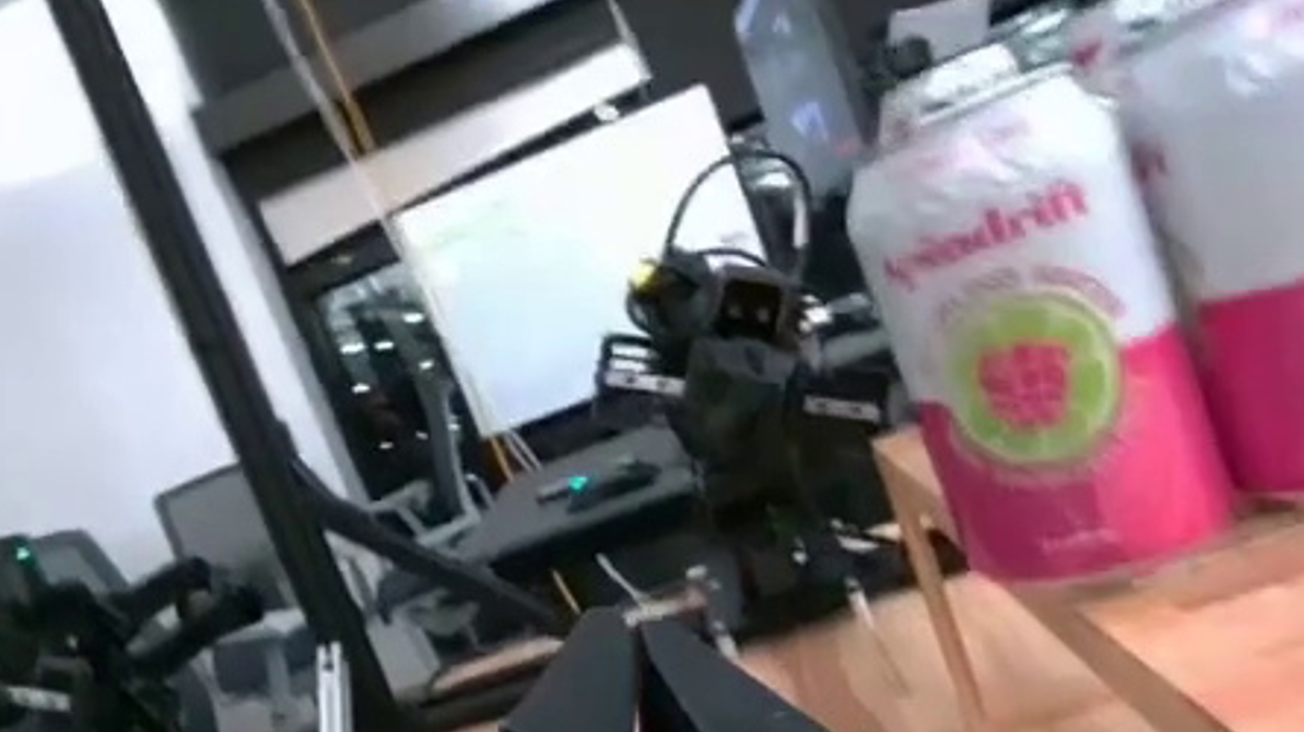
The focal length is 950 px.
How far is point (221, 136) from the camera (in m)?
3.64
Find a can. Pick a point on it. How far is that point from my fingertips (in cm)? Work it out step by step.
Where the fingertips would meet: pixel (656, 649), depth ≈ 10.9 cm
Can: pixel (997, 223), depth ≈ 21.3 cm
Ahead = object depth − fingertip depth = 21.3 − 10.9 = 10.4 cm
Right of the fingertips ≈ 8.7 cm
Down from the fingertips ≈ -7.8 cm
Total distance = √(ahead² + right² + down²) = √(10.4² + 8.7² + (-7.8)²) = 15.6 cm
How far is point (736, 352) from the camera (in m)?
0.59
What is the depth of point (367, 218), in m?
3.63
